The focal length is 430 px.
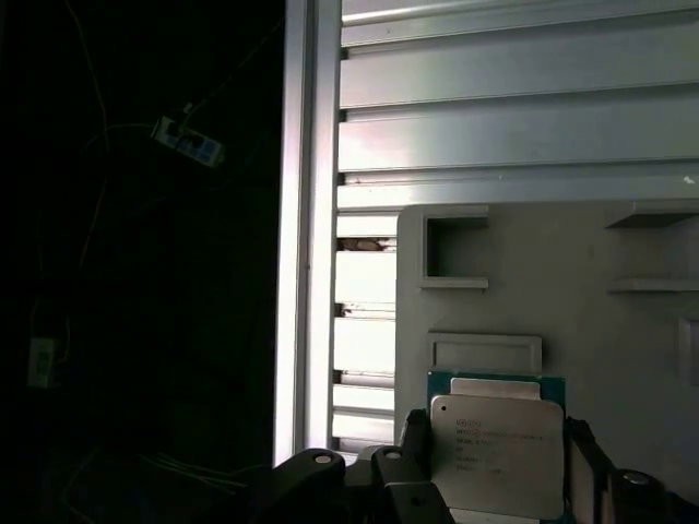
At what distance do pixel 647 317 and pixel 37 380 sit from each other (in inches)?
61.55

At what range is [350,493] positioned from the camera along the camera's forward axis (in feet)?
0.364

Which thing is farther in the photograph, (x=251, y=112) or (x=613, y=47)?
(x=251, y=112)

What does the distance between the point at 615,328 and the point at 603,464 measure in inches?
4.67

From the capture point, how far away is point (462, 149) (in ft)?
0.815

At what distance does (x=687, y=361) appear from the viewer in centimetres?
20.8

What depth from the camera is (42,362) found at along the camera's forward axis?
1.295 metres

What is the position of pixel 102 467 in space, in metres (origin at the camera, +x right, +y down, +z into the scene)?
(-0.698, 0.562, 1.218)

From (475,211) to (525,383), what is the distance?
0.275ft

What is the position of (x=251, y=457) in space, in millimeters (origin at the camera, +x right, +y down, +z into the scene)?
(-245, 481, 1103)

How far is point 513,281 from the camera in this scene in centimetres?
23.2

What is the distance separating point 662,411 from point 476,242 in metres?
0.123

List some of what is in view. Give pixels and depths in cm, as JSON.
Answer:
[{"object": "grey tray", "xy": [545, 263], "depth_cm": 22.8}, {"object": "cpu", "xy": [497, 448], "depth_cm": 14.3}]

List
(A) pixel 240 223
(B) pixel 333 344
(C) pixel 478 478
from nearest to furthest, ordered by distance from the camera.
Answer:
(C) pixel 478 478 → (B) pixel 333 344 → (A) pixel 240 223

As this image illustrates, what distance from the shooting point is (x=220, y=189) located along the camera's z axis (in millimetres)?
1158

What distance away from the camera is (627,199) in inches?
8.86

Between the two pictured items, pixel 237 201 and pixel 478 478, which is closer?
pixel 478 478

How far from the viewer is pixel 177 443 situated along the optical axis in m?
1.158
